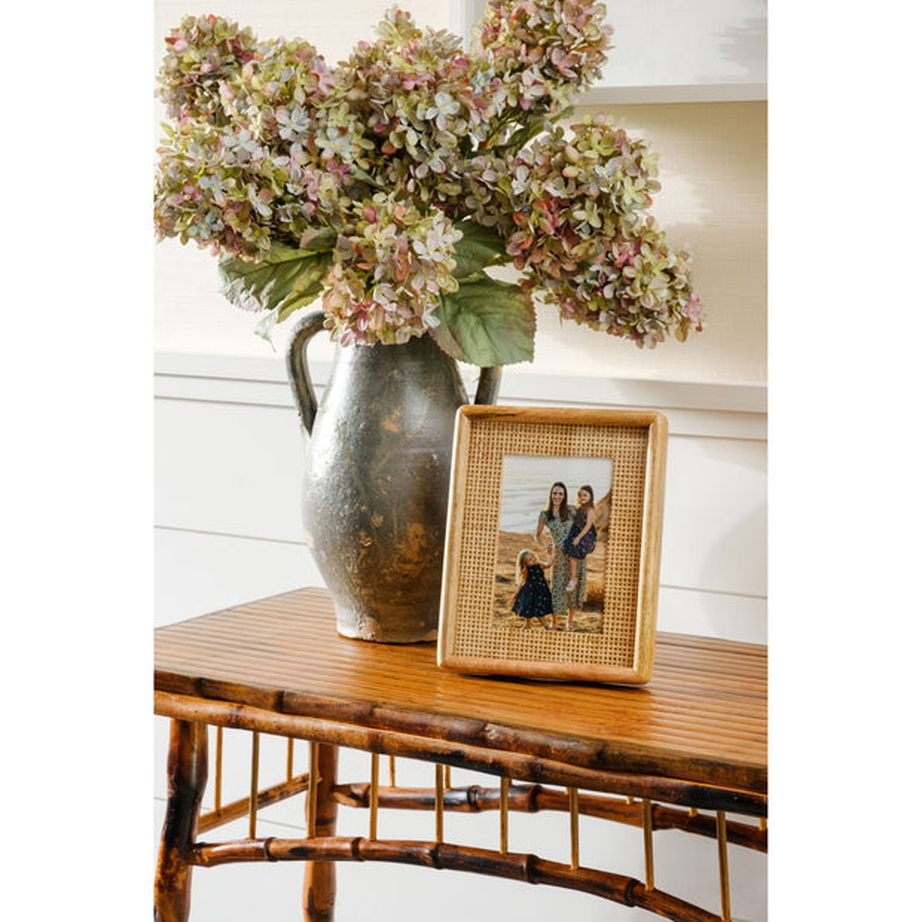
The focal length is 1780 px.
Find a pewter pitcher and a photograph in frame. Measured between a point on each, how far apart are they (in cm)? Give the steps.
Pewter pitcher: pixel (379, 478), depth ≈ 159.2 cm
Photograph in frame: pixel (553, 543), depth ≈ 153.7 cm
Gap across the image ≈ 16.3 cm
Depth gap = 159.2 − 153.7 = 5.5 cm
Distance = √(gap across the image² + depth gap²) = √(16.3² + 5.5²) = 17.2 cm
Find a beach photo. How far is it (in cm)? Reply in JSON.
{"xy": [552, 543], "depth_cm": 153.7}
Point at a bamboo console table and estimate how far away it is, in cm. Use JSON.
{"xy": [463, 727], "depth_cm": 141.6}
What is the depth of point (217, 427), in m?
2.125
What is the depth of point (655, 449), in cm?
152.2
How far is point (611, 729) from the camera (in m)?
1.405
